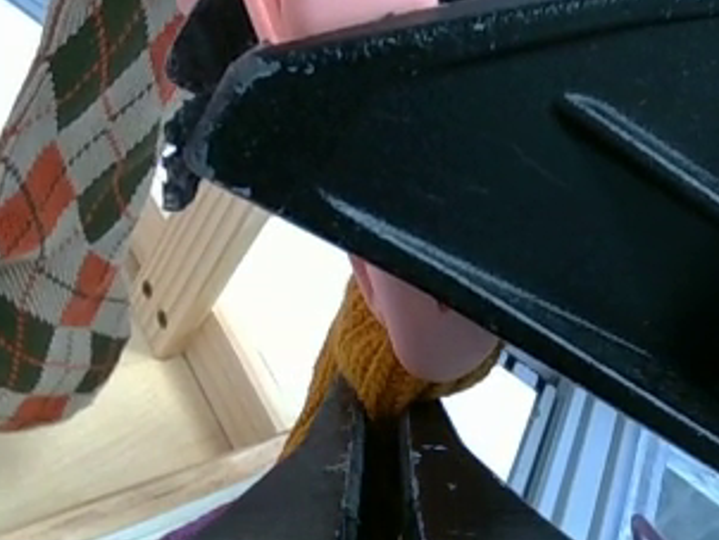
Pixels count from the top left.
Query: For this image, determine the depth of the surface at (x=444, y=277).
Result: It's 4.1 inches away.
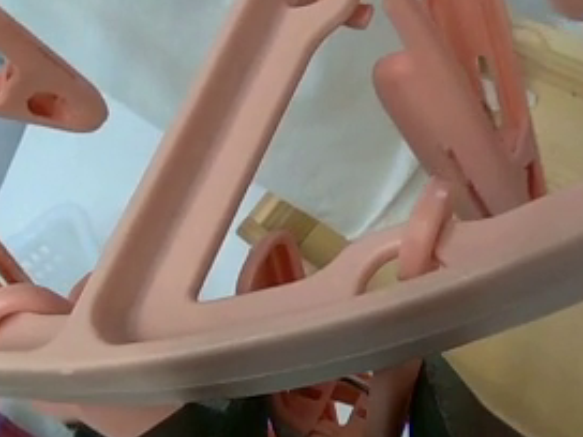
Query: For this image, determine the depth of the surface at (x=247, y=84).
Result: It's 4.8 inches away.
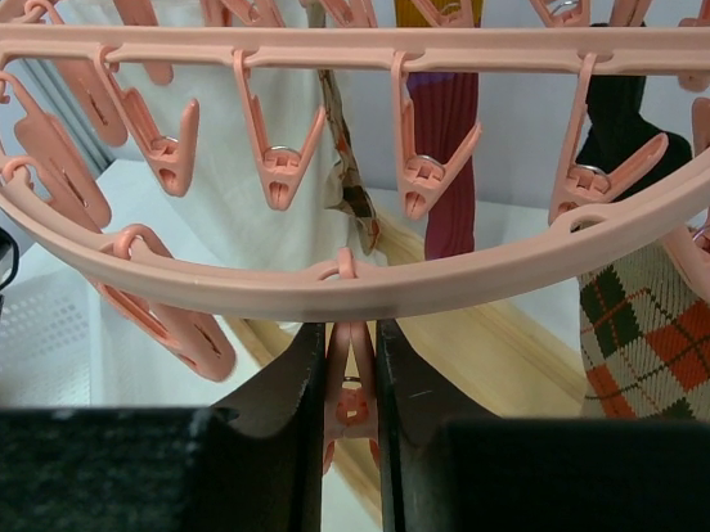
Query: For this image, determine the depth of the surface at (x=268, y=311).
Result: It's 4.9 inches away.
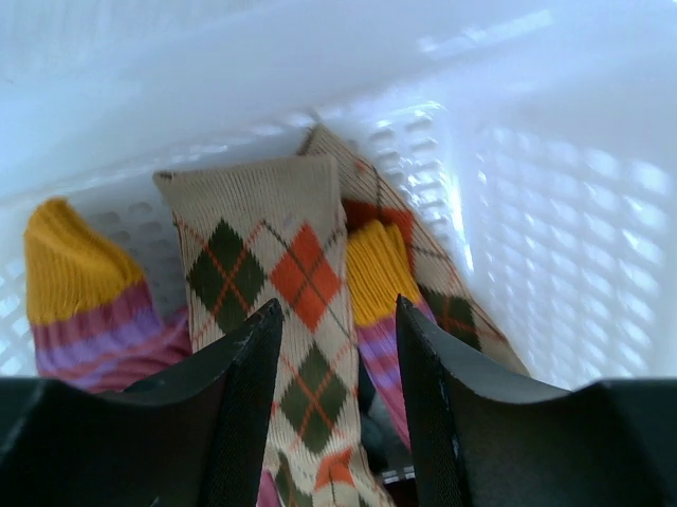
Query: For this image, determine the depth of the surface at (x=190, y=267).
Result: It's 6.7 inches away.
